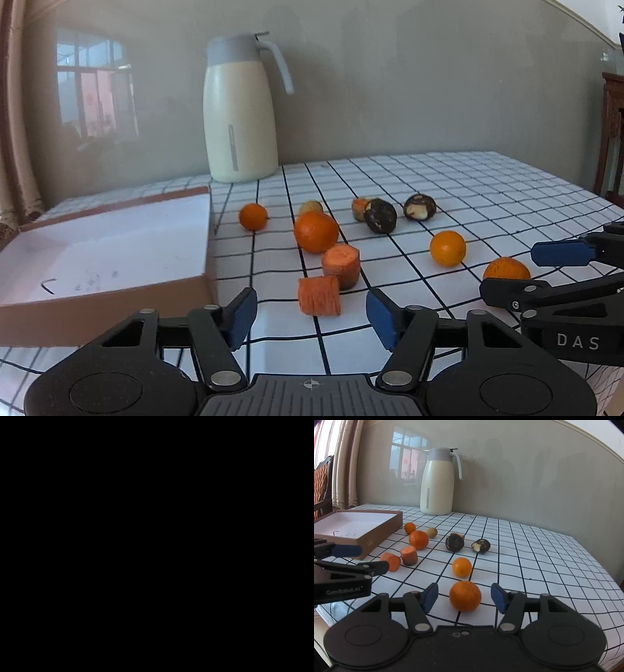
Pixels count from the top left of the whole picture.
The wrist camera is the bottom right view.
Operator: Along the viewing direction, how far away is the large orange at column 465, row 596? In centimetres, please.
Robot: It's about 16.0 centimetres away.
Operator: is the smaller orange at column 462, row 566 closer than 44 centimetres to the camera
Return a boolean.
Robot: true
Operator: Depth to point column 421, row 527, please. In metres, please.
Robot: Point column 421, row 527 sits about 0.418 metres away.
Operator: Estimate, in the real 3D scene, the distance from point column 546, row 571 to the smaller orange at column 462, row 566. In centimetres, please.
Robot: Close to 19.1 centimetres.
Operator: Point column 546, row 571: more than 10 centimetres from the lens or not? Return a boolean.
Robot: true
